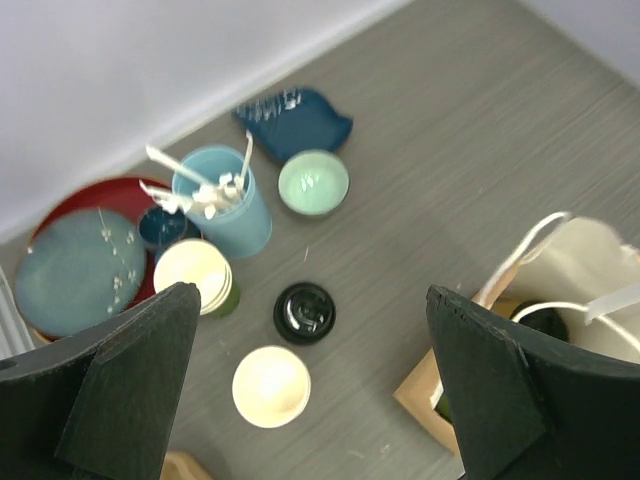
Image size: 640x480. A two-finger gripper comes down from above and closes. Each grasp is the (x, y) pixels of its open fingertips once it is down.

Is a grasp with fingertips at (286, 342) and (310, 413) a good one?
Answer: Yes

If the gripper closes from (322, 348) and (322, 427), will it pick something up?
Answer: No

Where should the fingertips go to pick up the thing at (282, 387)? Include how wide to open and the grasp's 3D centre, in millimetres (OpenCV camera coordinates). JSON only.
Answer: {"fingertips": [[291, 425], [292, 347]], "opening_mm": 90, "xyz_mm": [-35, 174, 478]}

